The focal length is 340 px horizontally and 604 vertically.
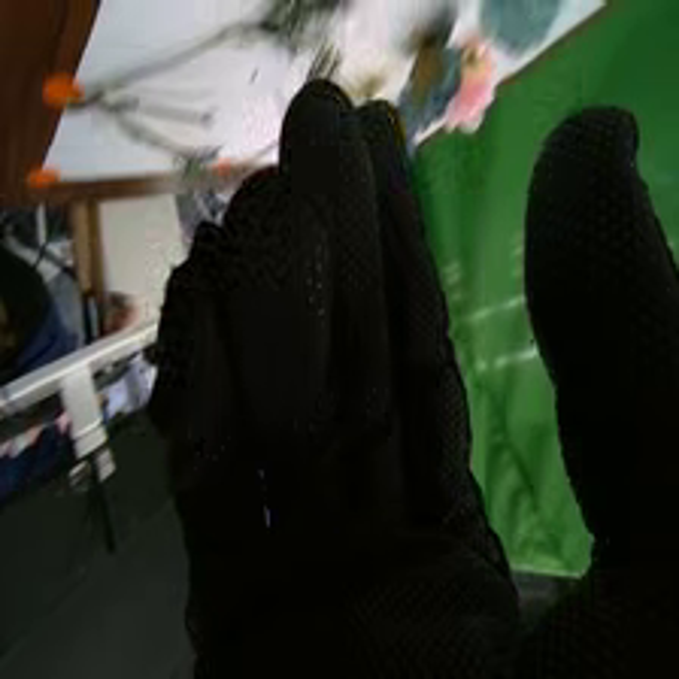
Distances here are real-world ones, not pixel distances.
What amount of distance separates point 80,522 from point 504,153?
135.2cm

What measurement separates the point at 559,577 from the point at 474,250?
78.7 centimetres

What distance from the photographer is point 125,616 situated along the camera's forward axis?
76.5 cm

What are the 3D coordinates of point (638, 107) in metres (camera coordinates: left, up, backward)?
(-0.870, 0.381, -1.002)

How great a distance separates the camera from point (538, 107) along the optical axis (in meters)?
1.12

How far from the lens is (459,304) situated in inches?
53.11

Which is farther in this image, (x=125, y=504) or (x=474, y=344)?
(x=474, y=344)

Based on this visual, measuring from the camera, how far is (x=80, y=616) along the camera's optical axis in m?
0.70

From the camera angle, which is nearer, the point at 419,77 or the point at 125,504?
the point at 419,77

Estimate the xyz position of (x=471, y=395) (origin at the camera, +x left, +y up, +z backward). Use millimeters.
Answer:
(-514, -132, -1367)

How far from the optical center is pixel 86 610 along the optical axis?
2.333ft

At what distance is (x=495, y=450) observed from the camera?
1351mm

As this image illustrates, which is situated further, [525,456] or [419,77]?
[525,456]

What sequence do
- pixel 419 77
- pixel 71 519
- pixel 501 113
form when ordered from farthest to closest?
1. pixel 501 113
2. pixel 71 519
3. pixel 419 77

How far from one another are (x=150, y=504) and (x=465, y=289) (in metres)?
1.12

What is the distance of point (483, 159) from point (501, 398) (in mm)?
512

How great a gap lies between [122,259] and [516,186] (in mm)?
1992

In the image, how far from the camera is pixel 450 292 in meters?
1.36

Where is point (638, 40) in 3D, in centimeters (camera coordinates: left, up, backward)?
(-84.9, 47.9, -97.8)

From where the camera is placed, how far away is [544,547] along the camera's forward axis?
1312mm

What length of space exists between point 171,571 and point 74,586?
201 mm

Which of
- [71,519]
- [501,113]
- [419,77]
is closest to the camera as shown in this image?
[419,77]

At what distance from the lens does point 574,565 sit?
4.149 feet
